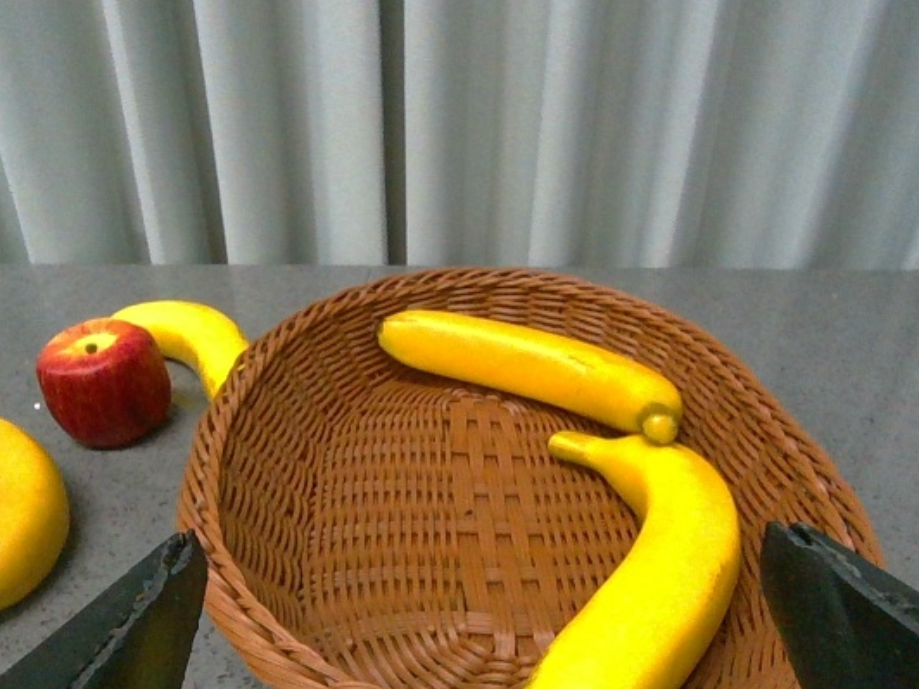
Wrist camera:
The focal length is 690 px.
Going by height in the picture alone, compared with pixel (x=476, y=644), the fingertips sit higher.
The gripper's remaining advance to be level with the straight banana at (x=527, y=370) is 26.4 centimeters.
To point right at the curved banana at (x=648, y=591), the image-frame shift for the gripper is down.
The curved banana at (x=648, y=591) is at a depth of 23.5 centimeters.
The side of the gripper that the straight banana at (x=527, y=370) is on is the right.
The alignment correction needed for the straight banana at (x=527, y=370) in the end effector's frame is 5.9 centimeters right and 11.4 centimeters down.
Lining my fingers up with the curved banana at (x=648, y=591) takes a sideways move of 7.5 centimeters right.
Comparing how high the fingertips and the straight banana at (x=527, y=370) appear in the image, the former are lower.
